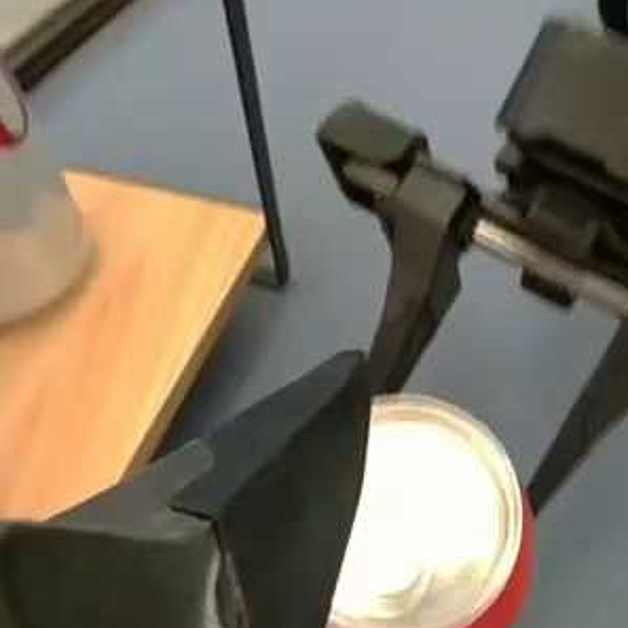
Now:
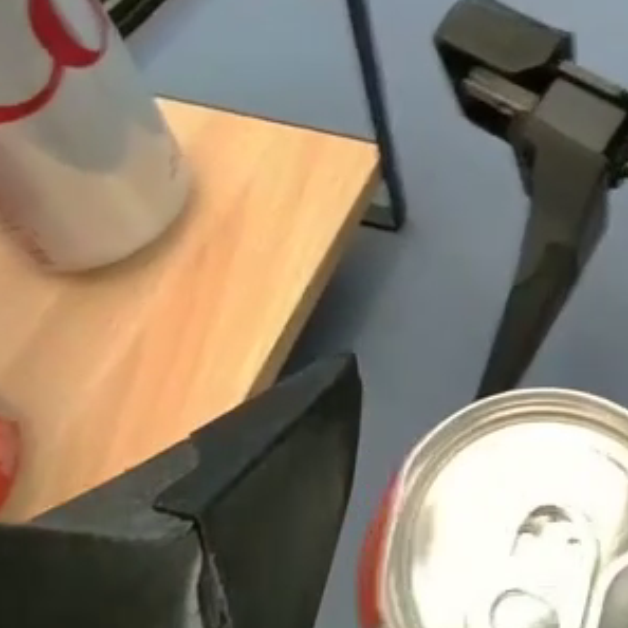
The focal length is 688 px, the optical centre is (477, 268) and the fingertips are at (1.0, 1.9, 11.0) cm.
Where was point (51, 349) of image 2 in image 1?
out of view
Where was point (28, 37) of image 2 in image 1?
out of view
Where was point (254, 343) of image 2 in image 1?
[153, 387]
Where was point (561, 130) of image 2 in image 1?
[416, 207]
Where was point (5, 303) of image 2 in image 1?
out of view
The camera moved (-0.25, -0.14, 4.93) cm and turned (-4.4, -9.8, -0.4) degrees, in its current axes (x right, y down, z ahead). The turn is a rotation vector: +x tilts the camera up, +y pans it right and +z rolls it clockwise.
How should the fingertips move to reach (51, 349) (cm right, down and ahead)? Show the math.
Same point in image 1: out of view, so can't triangulate
Depth ≈ 22.1 cm
Right of the camera = (x − centre x) × depth ÷ focal length = (51 − 477) × 22.1 ÷ 688 = -13.7 cm
Down from the camera = (y − centre y) × depth ÷ focal length = (349 − 268) × 22.1 ÷ 688 = 2.6 cm
Offset = (right, down, depth) − fingertips = (-13.7, 2.6, 22.1) − (1.0, 1.9, 11.0) = (-14.7, 0.7, 11.1) cm
Would the fingertips close on that exact spot? no
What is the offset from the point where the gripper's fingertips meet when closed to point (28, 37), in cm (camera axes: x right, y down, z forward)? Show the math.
Same point in image 1: out of view, so can't triangulate
Depth ≈ 17.2 cm
Right of the camera ≈ -11.4 cm
Down from the camera ≈ -5.9 cm
Offset = (right, down, depth) − fingertips = (-11.4, -5.9, 17.2) − (1.0, 1.9, 11.0) = (-12.4, -7.8, 6.2) cm
Would the fingertips close on that exact spot? no
